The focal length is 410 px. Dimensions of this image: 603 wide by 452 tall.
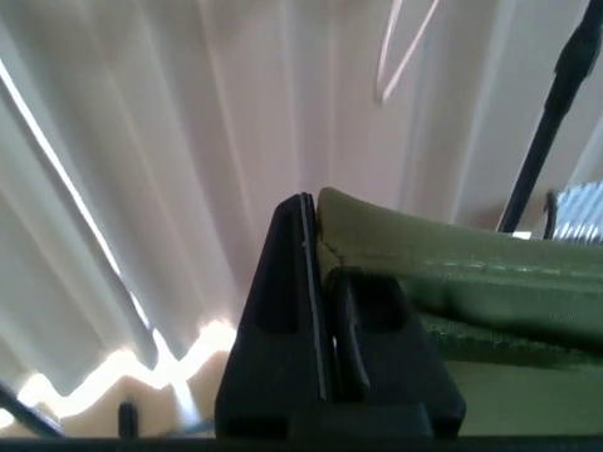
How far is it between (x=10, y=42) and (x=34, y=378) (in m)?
0.787

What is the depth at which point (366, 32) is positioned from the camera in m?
0.632

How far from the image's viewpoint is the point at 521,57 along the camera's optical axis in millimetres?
752

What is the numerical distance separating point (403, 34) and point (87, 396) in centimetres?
105.3

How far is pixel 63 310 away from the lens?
0.811m

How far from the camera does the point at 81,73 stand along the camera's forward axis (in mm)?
536

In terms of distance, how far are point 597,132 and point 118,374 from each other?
126.9 cm

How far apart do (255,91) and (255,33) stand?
0.286ft

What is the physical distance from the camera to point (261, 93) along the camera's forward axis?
644 mm

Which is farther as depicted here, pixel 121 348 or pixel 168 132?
pixel 121 348

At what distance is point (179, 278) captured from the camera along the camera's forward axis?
0.855m

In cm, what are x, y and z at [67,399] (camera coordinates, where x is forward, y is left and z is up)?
(95.5, 57.3, -42.6)

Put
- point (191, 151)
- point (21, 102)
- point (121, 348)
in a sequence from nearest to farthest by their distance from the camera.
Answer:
1. point (21, 102)
2. point (191, 151)
3. point (121, 348)

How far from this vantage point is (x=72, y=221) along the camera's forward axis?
68.6 cm

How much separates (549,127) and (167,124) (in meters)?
0.542

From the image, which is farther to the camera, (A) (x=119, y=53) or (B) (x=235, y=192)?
(B) (x=235, y=192)

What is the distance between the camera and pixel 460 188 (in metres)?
0.948

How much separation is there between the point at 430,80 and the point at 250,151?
34.4 centimetres

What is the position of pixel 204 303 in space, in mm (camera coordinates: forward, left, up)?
(935, 228, -180)

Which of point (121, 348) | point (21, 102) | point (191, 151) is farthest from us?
point (121, 348)

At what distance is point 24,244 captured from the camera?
2.228 feet

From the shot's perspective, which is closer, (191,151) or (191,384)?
(191,151)

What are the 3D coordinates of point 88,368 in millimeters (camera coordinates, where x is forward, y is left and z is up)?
(963, 522, -350)
